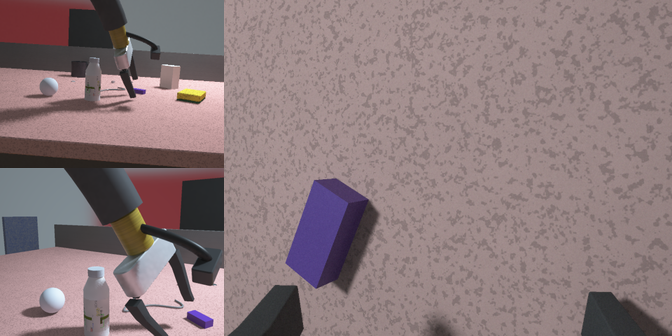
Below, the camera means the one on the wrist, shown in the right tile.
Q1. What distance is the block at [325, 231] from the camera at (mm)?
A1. about 168 mm

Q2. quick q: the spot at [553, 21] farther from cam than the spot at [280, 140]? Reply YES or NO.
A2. NO

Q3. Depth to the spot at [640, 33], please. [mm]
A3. about 123 mm

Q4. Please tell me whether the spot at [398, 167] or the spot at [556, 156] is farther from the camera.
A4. the spot at [398, 167]

